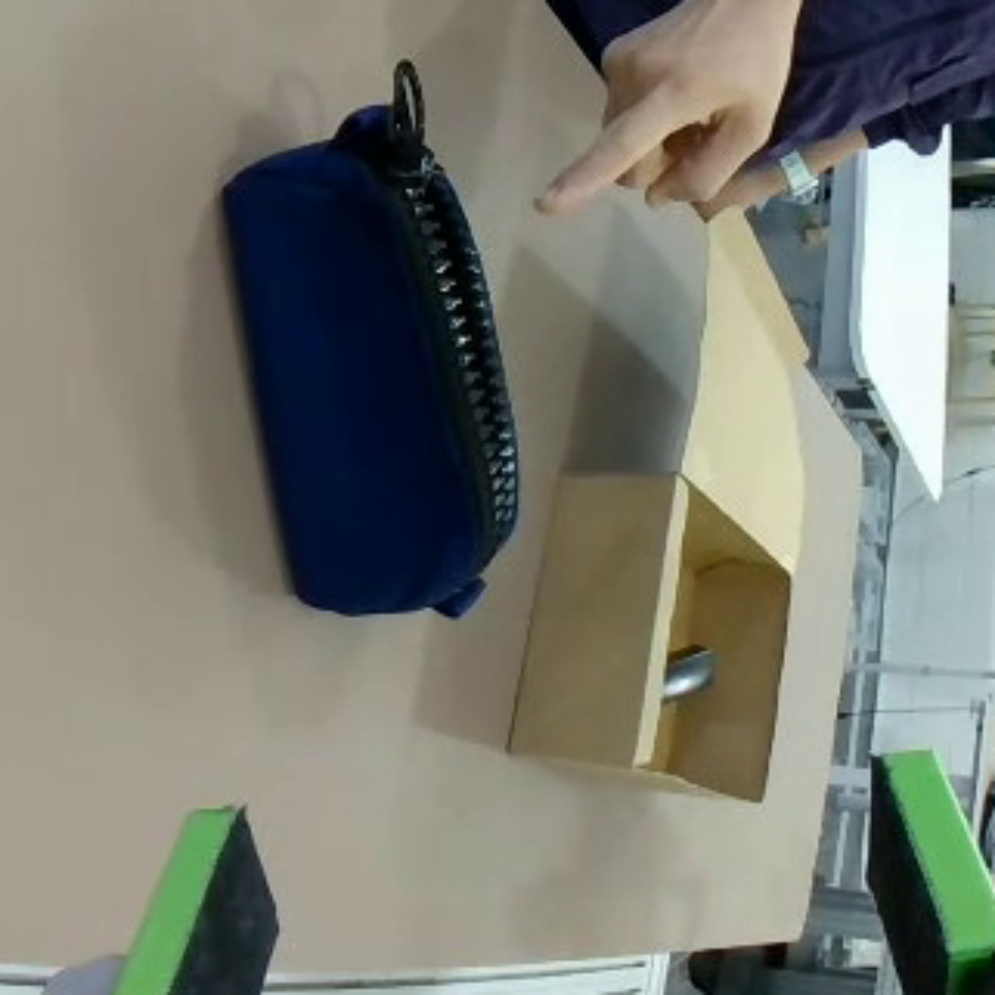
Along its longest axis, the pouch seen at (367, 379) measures 0.204 metres.
